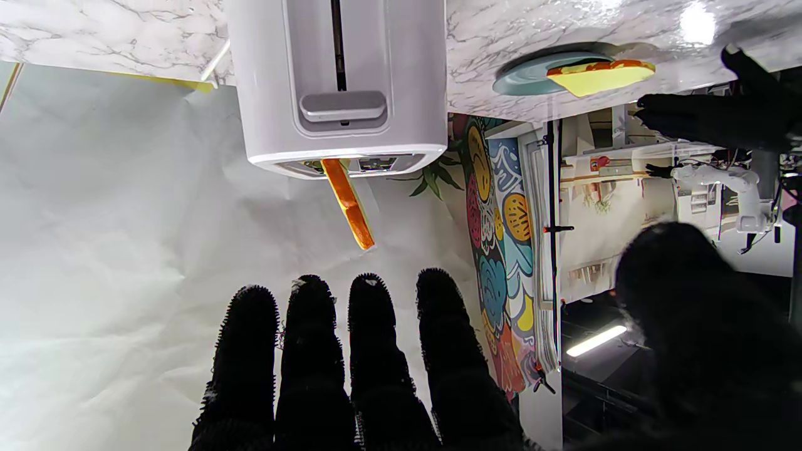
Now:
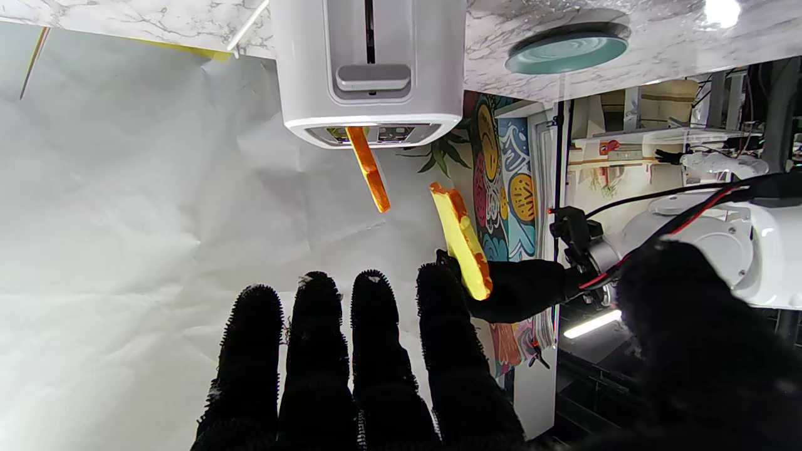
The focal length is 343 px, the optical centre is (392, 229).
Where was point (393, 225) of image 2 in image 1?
[385, 251]
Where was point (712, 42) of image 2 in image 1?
[702, 58]
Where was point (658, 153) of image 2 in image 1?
[648, 167]
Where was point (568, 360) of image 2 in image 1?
[573, 379]
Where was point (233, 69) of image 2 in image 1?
[217, 99]
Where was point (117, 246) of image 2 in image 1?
[94, 285]
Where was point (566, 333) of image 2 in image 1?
[569, 351]
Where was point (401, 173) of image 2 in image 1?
[393, 198]
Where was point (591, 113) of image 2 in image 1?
[579, 131]
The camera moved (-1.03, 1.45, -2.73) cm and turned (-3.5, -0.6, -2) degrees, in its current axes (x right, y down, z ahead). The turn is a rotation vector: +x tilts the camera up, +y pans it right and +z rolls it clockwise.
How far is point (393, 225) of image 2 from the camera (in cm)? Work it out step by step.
Match in image 1: (385, 251)
Lens distortion: small
Without the rotation = (385, 251) rotated by (3.5, 0.6, 2) degrees = (388, 230)
Parallax in x = 388 - 393 = -5 px, too small to triangulate
Depth ≈ 102.9 cm
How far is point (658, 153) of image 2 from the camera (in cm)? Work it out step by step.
Match in image 1: (648, 167)
Lens distortion: small
Without the rotation = (648, 167) rotated by (3.5, 0.6, 2) degrees = (659, 154)
Parallax in x = 659 - 658 = 1 px, too small to triangulate
Depth ≈ 266.3 cm
